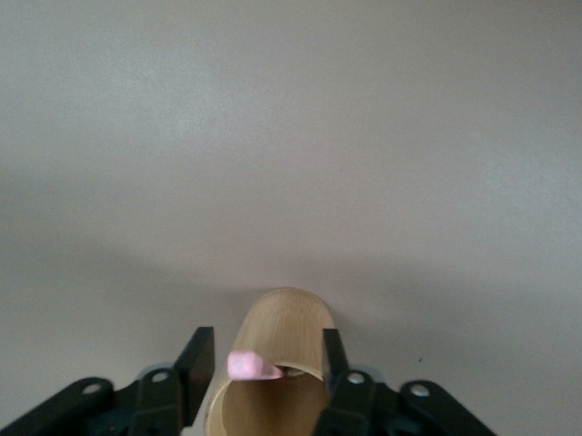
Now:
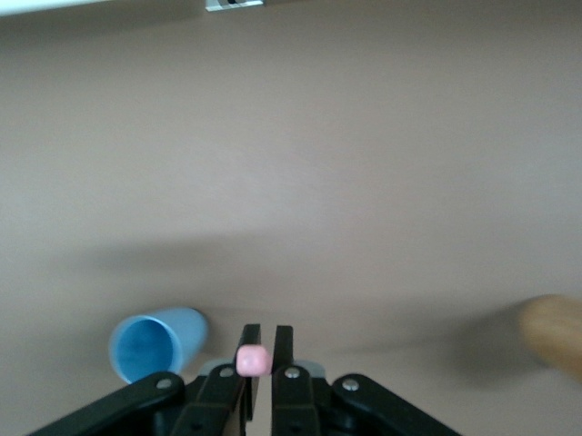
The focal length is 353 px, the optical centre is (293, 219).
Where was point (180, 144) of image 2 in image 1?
out of view
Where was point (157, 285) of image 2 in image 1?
out of view
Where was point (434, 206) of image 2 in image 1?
[182, 122]
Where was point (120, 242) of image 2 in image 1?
out of view
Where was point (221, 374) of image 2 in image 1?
on the gripper
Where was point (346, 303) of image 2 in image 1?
[26, 223]
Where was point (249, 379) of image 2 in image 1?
on the gripper
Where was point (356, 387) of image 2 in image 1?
on the gripper
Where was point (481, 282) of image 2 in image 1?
[213, 246]
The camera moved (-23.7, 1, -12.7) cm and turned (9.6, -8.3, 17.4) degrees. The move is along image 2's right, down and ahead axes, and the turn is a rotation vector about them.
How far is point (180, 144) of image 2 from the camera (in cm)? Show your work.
Match in image 1: out of view, so can't triangulate
Depth by eye ~ 49.4 cm
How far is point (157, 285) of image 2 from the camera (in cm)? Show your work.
Match in image 1: out of view, so can't triangulate
Depth by eye ~ 49.2 cm
